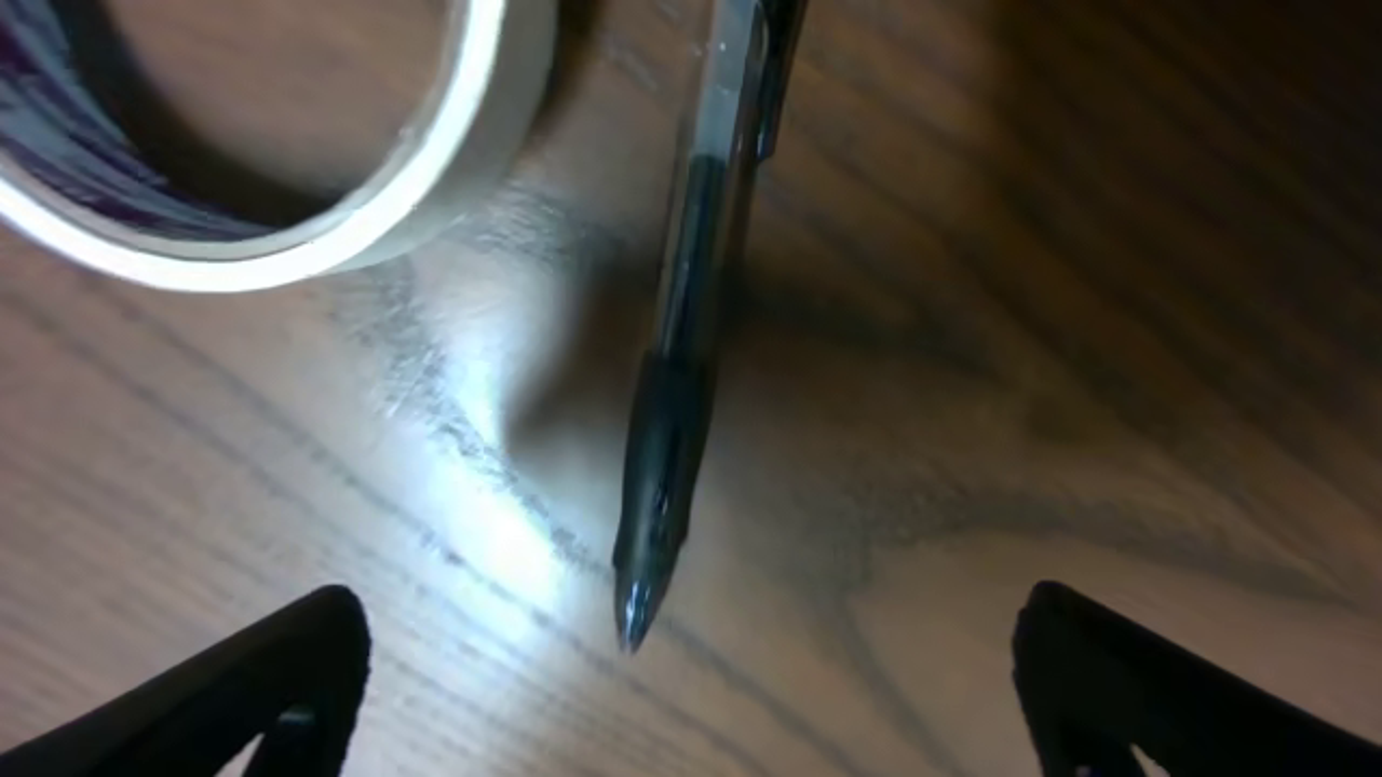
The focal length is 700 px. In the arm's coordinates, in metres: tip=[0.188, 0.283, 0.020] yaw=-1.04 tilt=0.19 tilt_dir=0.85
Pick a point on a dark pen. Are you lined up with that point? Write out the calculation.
Dark pen: pixel (689, 324)
Going straight down, the gripper lands at: (695, 535)
Gap right in the picture ~ -0.002 m
Gap up in the picture ~ 0.038 m
Picture right, in the arm's axes = (cos(yaw), sin(yaw)) = (cos(-1.04), sin(-1.04)) = (0.506, -0.862)
Picture up, in the arm's axes = (-sin(yaw), cos(yaw)) = (0.862, 0.506)
Move = gap right * picture right + gap up * picture up = -0.002 * (0.506, -0.862) + 0.038 * (0.862, 0.506) = (0.032, 0.021) m
New position = tip + move = (0.188, 0.283) + (0.032, 0.021) = (0.220, 0.304) m
Distance to move = sqrt(0.032**2 + 0.021**2) = 0.038 m
Lined up (within 0.02 m)? 0.038 >= 0.02, so no
